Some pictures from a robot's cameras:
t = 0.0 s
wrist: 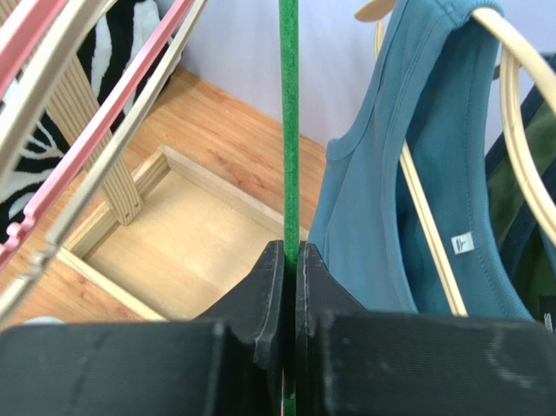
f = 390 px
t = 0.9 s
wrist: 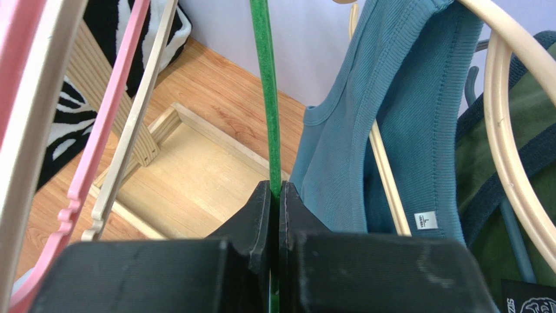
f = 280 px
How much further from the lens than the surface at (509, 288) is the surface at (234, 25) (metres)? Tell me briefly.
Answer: About 0.424 m further away.
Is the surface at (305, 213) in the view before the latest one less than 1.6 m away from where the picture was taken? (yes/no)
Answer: Yes
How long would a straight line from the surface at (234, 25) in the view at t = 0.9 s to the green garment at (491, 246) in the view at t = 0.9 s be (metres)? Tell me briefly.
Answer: Looks like 0.573 m.
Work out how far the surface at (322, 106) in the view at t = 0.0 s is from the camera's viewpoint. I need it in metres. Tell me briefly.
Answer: About 0.652 m.
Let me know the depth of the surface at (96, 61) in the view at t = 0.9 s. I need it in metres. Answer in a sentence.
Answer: It's 0.335 m away.
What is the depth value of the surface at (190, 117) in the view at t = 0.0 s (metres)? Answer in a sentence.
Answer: The camera is 0.742 m from the surface at (190, 117) in the view at t = 0.0 s.
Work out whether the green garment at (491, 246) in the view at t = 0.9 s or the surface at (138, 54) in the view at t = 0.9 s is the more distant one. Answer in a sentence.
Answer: The surface at (138, 54) in the view at t = 0.9 s is the farther one.
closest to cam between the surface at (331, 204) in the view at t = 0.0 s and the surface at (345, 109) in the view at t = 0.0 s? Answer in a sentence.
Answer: The surface at (331, 204) in the view at t = 0.0 s sits closer.
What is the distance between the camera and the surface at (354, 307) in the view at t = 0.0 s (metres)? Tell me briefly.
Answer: Roughly 0.085 m from the viewpoint.
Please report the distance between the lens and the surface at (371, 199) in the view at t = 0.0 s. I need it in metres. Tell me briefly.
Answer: About 0.316 m.
